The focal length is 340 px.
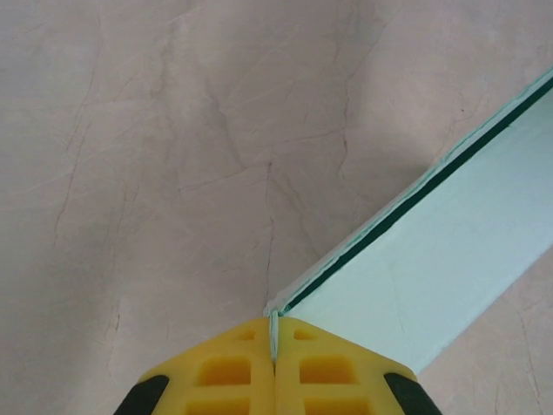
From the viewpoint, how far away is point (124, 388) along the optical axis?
0.586 ft

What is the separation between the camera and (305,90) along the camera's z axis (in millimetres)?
231

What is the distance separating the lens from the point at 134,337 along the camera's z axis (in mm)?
184

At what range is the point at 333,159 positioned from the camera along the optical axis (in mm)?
227

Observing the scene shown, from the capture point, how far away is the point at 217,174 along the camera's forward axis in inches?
8.23

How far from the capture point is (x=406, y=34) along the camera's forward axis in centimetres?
25.7

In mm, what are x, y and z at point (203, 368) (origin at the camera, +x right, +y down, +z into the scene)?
(-15, 32, 68)

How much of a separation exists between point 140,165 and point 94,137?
1.23 inches

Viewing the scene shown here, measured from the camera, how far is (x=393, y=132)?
0.239 metres

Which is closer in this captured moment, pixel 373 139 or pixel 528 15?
pixel 373 139

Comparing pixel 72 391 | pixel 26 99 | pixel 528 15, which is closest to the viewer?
pixel 72 391

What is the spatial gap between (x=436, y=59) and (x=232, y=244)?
20.6 centimetres

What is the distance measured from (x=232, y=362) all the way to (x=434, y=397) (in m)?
0.197

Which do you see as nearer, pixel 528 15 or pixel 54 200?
pixel 54 200

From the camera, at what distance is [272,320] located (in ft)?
0.283

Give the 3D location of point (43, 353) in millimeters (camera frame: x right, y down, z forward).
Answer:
(-121, 76, 174)

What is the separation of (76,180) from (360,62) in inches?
7.95

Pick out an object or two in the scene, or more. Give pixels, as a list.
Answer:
- box (434,259)
